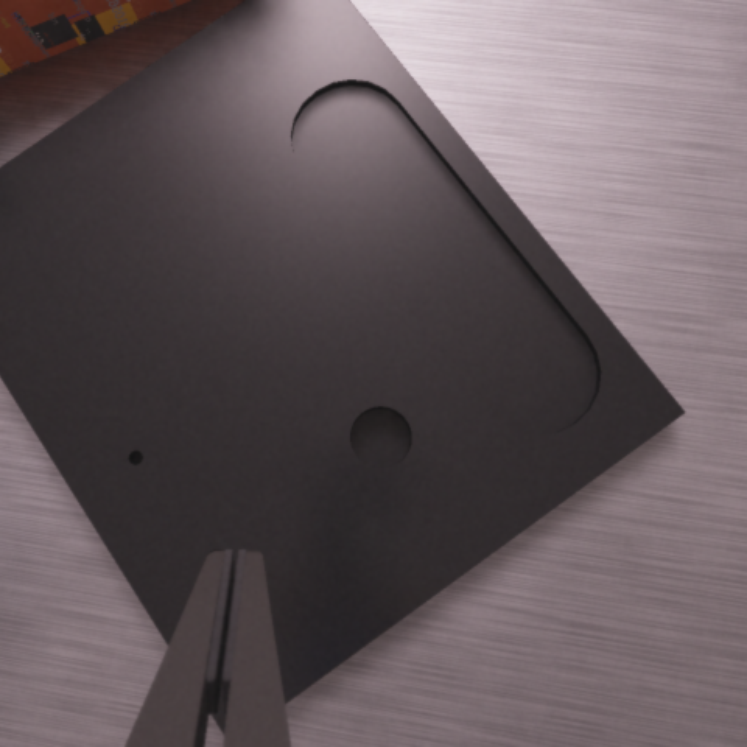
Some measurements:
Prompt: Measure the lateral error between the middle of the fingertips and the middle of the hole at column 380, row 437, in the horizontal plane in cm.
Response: 3.7

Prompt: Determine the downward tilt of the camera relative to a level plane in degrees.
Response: 81

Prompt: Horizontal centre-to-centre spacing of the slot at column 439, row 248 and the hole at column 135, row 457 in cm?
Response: 12.0

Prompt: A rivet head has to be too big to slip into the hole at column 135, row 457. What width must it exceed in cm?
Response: 0.5

